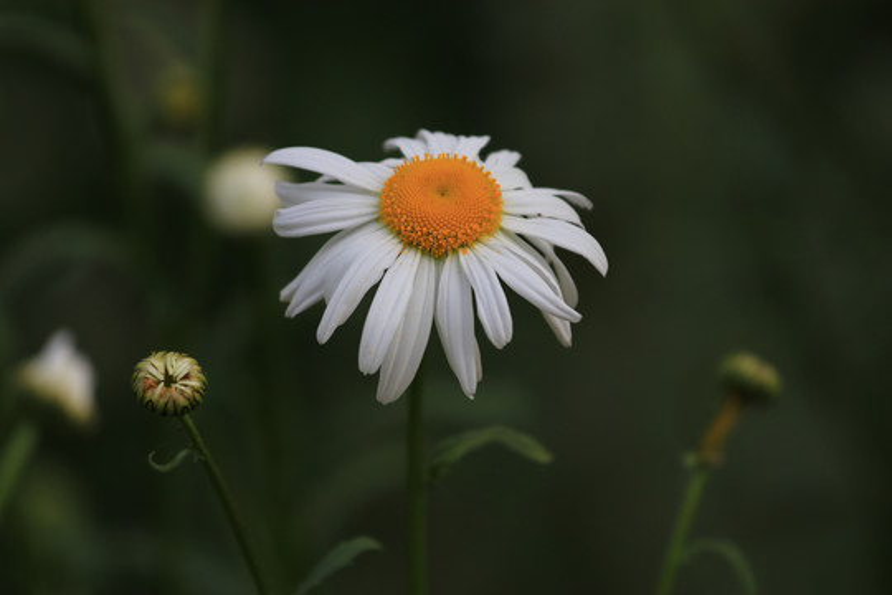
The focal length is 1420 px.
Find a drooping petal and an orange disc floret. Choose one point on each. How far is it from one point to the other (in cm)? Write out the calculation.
Drooping petal: pixel (410, 336), depth ≈ 20.7 cm
Orange disc floret: pixel (441, 204), depth ≈ 21.6 cm
Offset across the image ≈ 2.0 cm
Depth offset = 21.6 − 20.7 = 0.9 cm
Distance = √(offset across the image² + depth offset²) = √(2.0² + 0.9²) = 2.2 cm
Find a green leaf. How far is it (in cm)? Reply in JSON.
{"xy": [481, 440], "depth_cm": 21.6}
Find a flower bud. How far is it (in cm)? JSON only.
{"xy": [61, 377], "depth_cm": 28.3}
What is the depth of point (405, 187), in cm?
22.0
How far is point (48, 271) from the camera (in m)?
0.32
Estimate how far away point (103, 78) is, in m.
0.31
